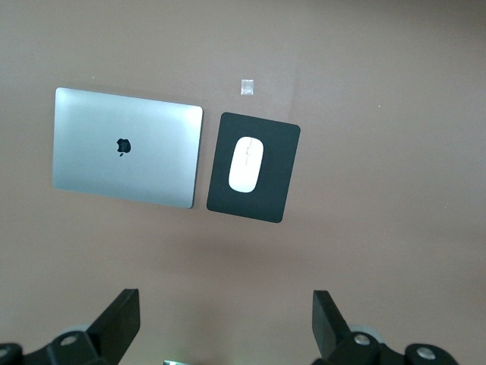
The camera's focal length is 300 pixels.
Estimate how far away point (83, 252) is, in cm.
65.2
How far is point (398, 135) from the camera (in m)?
0.590
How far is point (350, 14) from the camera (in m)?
0.557
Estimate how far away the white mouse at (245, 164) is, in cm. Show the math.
Actual size ≈ 11.4 cm
Edges: (240, 192), (251, 137)
Apparent size = √((251 − 240)² + (192 − 137)²) = 56 px
Depth = focal length × actual size ÷ apparent size = 300 × 11.4 ÷ 56 = 61.1 cm
